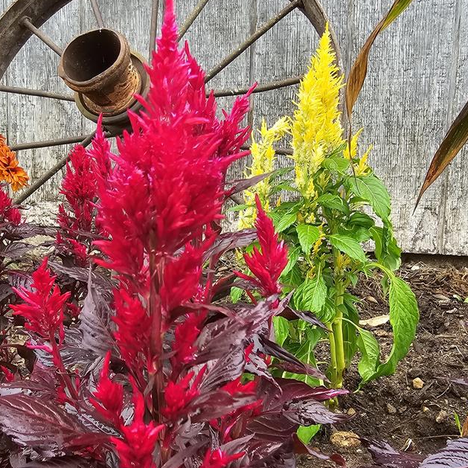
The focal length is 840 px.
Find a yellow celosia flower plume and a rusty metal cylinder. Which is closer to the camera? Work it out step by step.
Yellow celosia flower plume: at (316, 114), depth ≈ 141.3 cm
Rusty metal cylinder: at (101, 71), depth ≈ 198.3 cm
Compare the depths: 141.3 < 198.3
Answer: yellow celosia flower plume
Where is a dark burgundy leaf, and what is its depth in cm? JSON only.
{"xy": [41, 424], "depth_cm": 76.4}
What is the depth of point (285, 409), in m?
0.902
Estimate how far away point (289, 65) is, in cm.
221.1
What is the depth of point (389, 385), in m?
1.668
